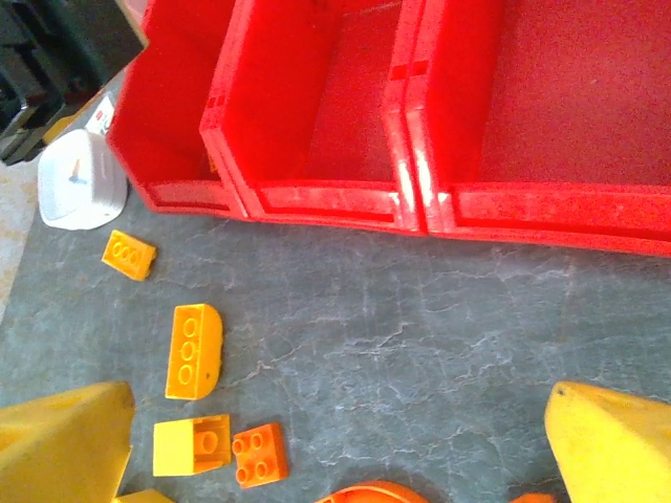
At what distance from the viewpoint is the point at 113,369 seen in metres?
0.363

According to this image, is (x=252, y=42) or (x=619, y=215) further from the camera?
(x=252, y=42)

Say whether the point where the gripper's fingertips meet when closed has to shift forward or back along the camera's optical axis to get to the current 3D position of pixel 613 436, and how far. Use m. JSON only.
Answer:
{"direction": "back", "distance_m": 0.021}

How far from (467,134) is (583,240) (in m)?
0.075

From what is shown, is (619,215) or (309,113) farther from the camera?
(309,113)

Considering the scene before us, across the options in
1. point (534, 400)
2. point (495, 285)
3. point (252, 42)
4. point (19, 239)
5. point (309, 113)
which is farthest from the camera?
point (19, 239)

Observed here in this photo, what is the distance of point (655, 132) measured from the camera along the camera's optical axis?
0.600 feet

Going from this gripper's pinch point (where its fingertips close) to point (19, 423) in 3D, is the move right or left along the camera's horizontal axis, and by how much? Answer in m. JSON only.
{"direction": "left", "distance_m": 0.056}

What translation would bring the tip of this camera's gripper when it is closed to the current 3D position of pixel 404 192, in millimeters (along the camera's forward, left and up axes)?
(98, -30, 61)

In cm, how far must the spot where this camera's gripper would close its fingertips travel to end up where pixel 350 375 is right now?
15.0

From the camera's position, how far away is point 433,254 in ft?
0.750

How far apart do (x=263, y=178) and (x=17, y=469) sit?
0.689 ft

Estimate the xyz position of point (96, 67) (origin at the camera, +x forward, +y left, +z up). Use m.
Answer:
(0.185, 0.111, 0.082)

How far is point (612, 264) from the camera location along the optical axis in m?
0.182

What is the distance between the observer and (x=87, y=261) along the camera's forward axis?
431mm

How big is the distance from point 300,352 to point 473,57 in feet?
0.638

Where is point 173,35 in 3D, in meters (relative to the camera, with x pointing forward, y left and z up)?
(0.325, 0.133, 0.170)

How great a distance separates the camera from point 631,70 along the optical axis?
0.636ft

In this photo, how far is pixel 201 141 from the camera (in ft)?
1.167

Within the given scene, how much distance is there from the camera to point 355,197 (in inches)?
8.47

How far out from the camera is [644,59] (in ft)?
0.630

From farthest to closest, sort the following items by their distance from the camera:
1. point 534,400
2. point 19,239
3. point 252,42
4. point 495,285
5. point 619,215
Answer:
point 19,239, point 252,42, point 495,285, point 534,400, point 619,215

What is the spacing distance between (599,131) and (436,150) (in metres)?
0.087

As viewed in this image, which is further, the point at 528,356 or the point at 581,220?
the point at 528,356

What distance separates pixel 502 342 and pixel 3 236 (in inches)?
25.36

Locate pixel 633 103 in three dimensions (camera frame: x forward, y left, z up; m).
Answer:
(0.190, -0.138, 0.068)

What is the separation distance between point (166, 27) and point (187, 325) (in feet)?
0.761
